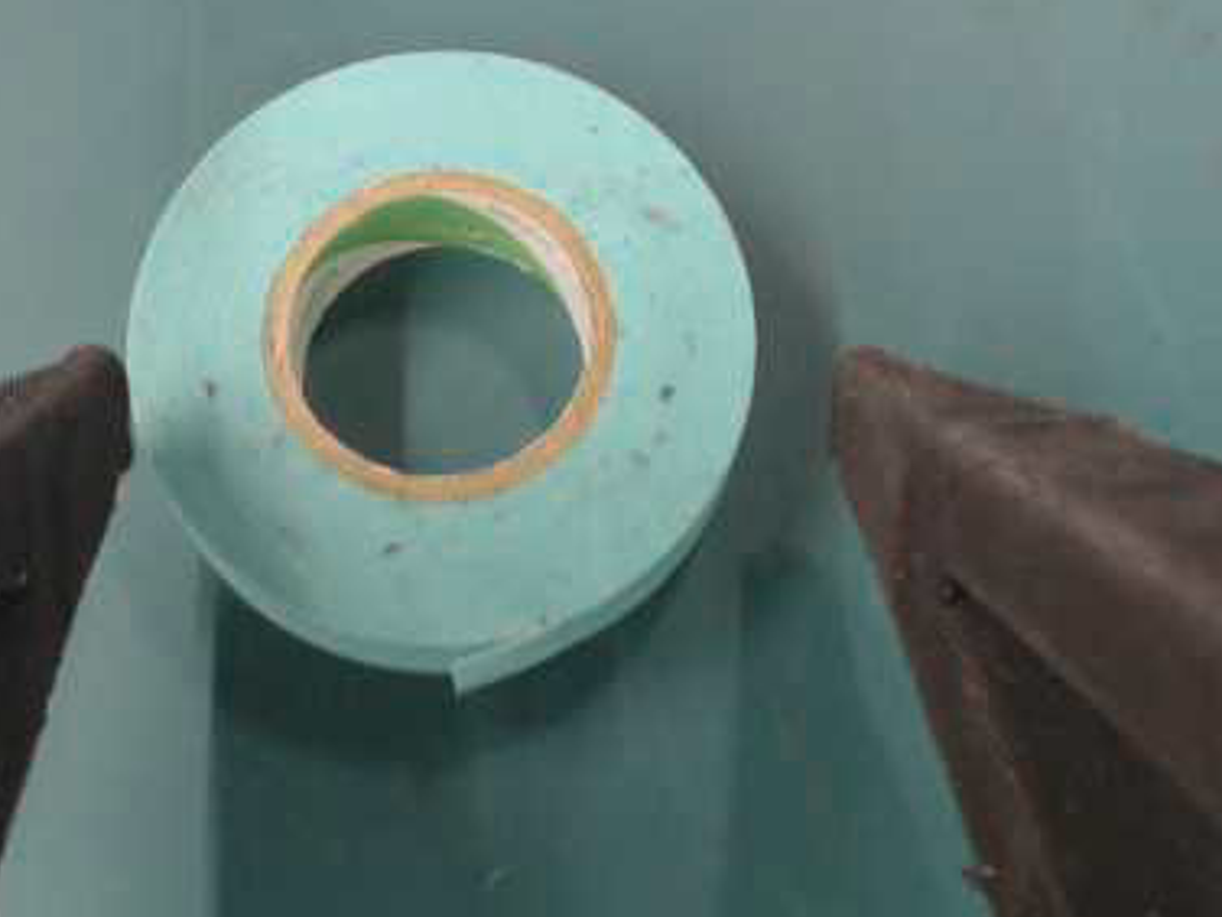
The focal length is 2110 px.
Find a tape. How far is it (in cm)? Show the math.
Location: (466, 577)
Edges: (188, 531), (705, 186)
Span in pixels = √((705 - 188)² + (531 - 186)²) = 622 px
True span ≈ 5.3 cm
Distance = focal length × true span / span in pixels = 2110 × 5.3 / 622 = 18.0 cm
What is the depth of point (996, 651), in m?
0.13
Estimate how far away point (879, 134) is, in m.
0.20
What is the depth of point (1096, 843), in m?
0.12
